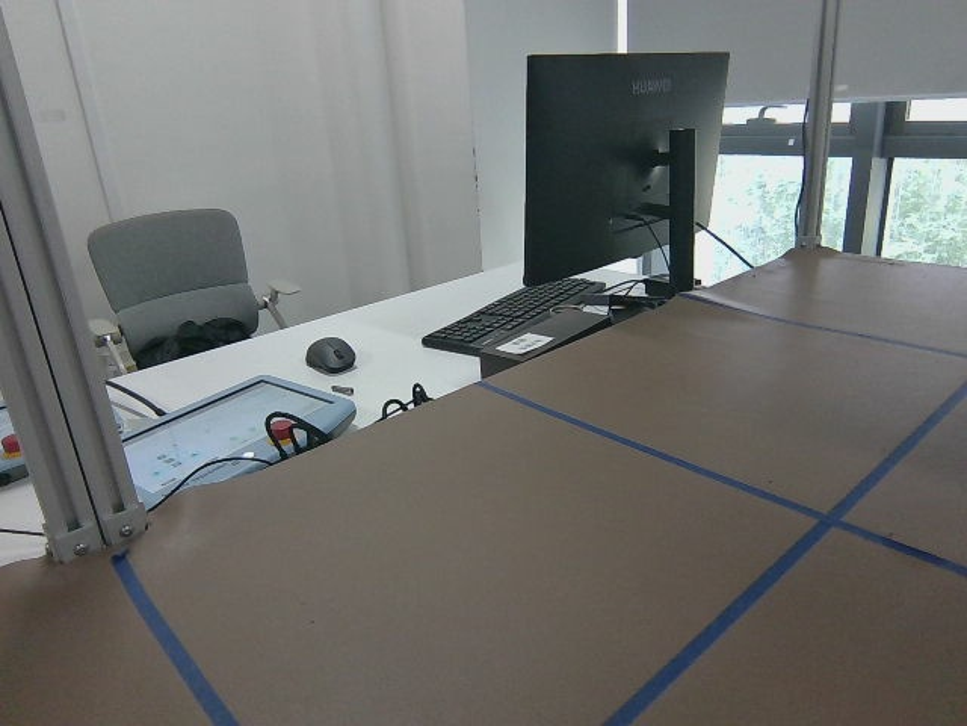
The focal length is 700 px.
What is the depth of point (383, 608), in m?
0.46
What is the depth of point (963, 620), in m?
0.41
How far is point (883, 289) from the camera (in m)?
1.01
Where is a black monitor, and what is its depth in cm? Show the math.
Location: (623, 124)
Edges: (623, 258), (627, 55)
Span in the image = √((627 − 623)² + (258 − 55)²) = 203 px
Physical span ≈ 30.2 cm
Distance from the camera = focal length × physical span / span in the image = 700 × 30.2 / 203 = 104.1 cm
